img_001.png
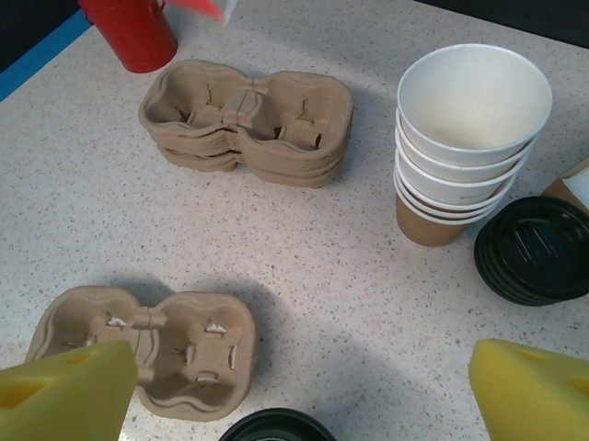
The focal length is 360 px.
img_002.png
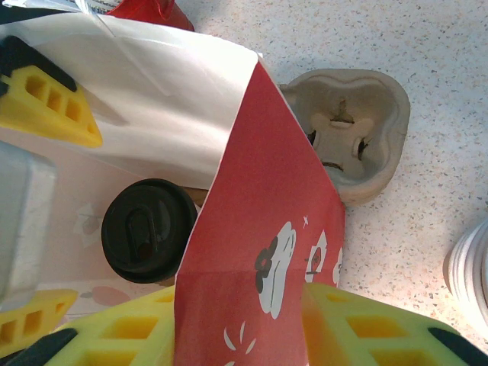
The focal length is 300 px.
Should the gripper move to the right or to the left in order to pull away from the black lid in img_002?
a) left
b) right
b)
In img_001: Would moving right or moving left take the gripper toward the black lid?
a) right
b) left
a)
